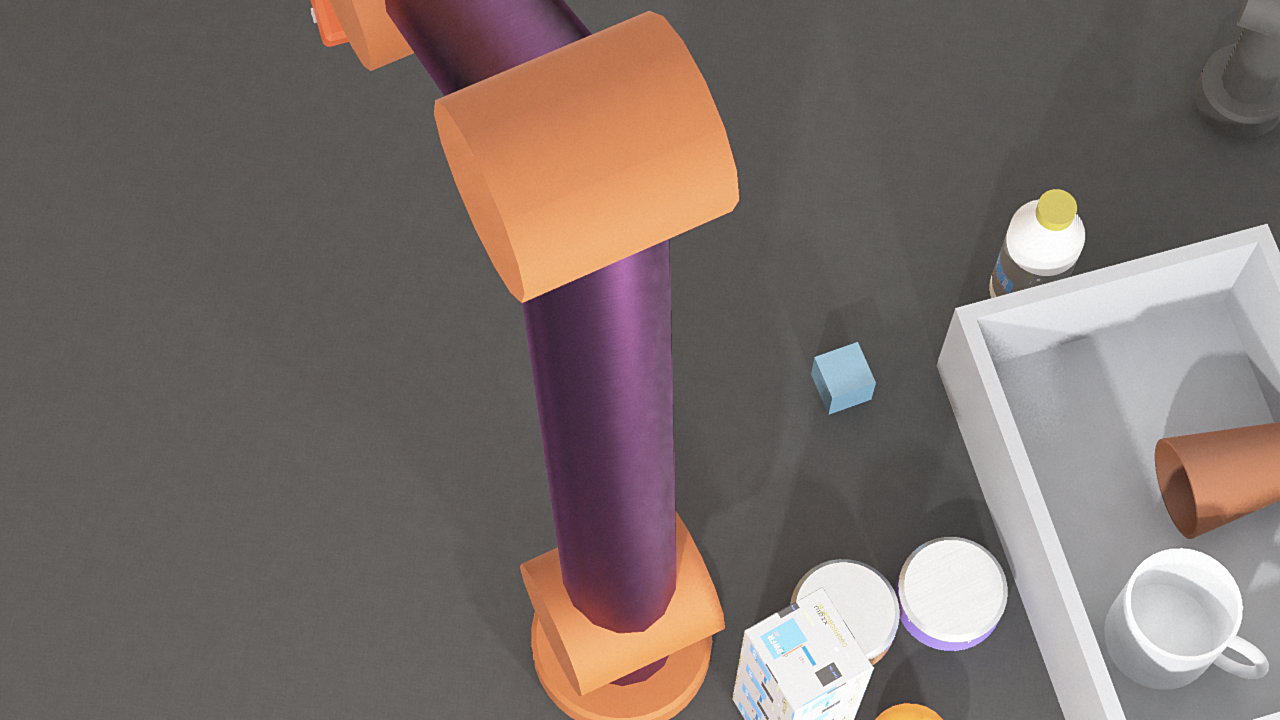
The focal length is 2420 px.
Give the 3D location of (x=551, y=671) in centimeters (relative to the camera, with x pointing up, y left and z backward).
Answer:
(-23.9, 6.8, -185.1)

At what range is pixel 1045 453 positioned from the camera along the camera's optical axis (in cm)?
195.4

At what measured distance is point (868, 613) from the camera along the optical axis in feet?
6.135

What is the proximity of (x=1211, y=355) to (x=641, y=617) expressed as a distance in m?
0.583

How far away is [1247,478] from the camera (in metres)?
1.871

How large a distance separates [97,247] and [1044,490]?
807 mm

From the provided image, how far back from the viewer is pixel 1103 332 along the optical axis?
6.532ft

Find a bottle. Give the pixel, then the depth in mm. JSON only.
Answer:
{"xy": [1039, 244], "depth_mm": 1885}

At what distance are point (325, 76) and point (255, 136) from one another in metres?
0.081

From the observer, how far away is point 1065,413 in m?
1.967

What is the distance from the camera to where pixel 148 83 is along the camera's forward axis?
207.6 cm

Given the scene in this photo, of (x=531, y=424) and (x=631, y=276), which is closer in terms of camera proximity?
(x=631, y=276)

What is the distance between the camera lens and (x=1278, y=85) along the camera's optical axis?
204.4cm

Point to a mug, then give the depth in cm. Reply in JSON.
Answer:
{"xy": [1178, 622], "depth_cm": 189.8}

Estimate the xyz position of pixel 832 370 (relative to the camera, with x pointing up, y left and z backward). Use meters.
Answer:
(-0.008, -0.155, -1.942)

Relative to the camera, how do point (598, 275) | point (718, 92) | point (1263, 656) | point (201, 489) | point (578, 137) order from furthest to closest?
1. point (718, 92)
2. point (201, 489)
3. point (1263, 656)
4. point (598, 275)
5. point (578, 137)

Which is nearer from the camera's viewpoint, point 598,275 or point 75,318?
point 598,275

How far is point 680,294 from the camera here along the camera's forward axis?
79.00 inches

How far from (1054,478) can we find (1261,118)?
0.365 meters
